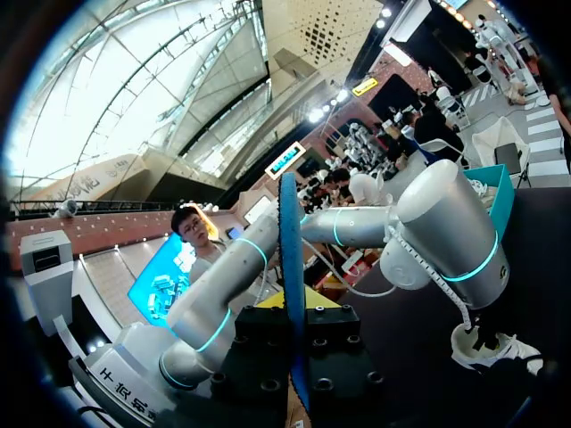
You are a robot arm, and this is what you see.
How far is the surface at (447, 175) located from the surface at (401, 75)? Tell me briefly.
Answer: 7.34 metres
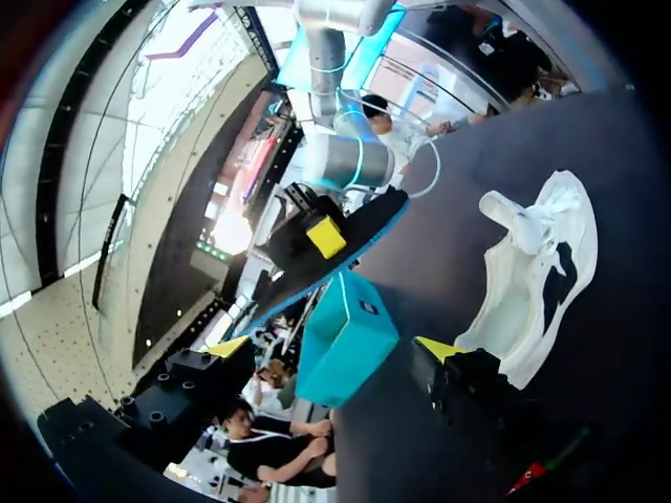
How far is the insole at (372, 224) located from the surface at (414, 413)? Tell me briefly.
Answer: 0.35 metres
